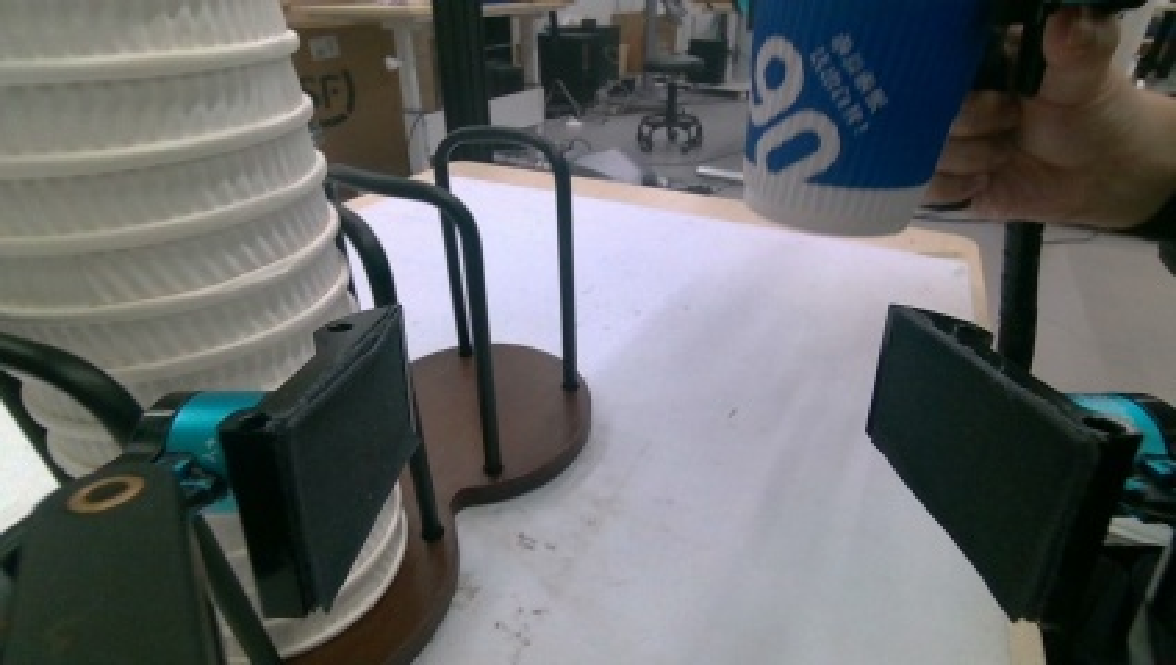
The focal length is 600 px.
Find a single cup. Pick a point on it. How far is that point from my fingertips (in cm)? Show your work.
Where the fingertips would meet: pixel (639, 372), depth ≈ 11.4 cm
Single cup: pixel (855, 112), depth ≈ 16.8 cm
Forward = object depth − fingertip depth = 16.8 − 11.4 = 5.4 cm
Right of the fingertips ≈ 6.6 cm
Down from the fingertips ≈ -6.9 cm
Distance = √(forward² + right² + down²) = √(5.4² + 6.6² + (-6.9)²) = 11.0 cm
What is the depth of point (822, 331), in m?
0.371
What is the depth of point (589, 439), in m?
0.284
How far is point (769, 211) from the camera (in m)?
0.198
